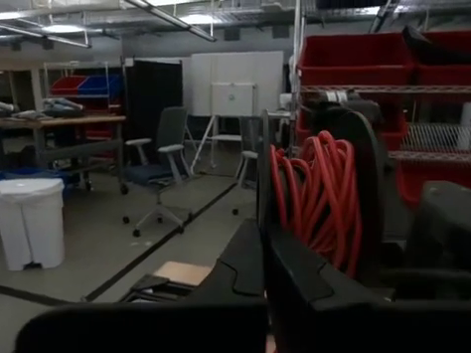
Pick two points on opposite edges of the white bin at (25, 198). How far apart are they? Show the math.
Real size ≈ 60.6 cm
Edges: (25, 179), (26, 263)
Size in pixels = √((26 − 25)² + (263 − 179)²) = 84 px
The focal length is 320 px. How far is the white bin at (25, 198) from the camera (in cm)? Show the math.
Depth = focal length × real size ÷ size in pixels = 320 × 60.6 ÷ 84 = 230.9 cm
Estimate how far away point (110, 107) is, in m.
4.585
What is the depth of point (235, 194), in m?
4.185
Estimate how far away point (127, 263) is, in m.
2.399
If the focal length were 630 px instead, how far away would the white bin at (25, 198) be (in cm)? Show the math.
Depth = focal length × real size ÷ size in pixels = 630 × 60.6 ÷ 84 = 454.5 cm
